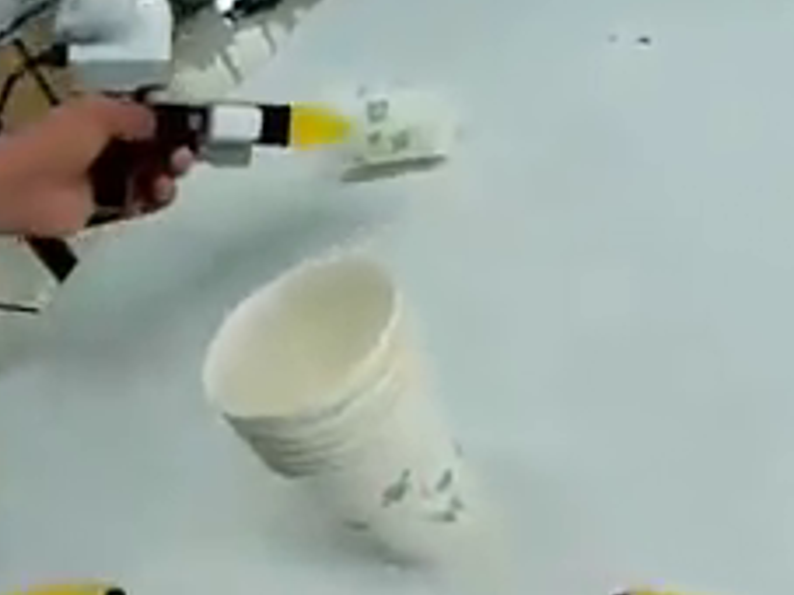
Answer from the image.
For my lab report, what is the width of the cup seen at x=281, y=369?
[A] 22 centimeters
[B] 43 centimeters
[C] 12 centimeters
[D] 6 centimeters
[D] 6 centimeters
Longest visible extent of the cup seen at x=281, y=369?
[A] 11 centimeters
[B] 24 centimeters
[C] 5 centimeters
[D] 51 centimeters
[A] 11 centimeters
